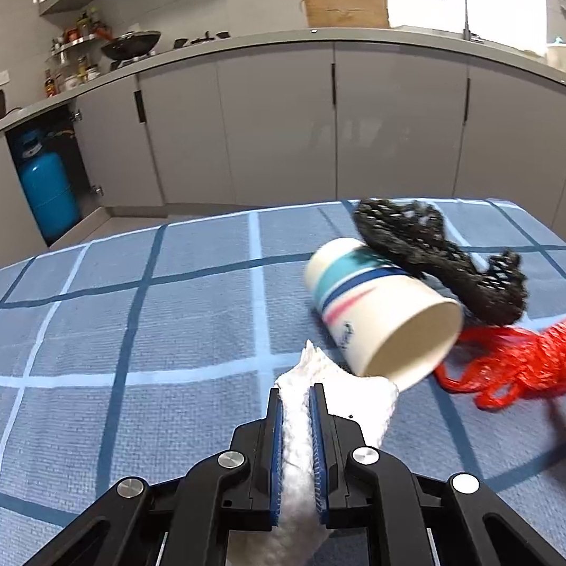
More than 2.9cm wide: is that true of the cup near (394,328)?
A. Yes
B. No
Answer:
A.
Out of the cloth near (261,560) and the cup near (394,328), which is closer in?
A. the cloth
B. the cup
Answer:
A.
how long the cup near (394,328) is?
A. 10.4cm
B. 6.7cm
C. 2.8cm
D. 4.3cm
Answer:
A.
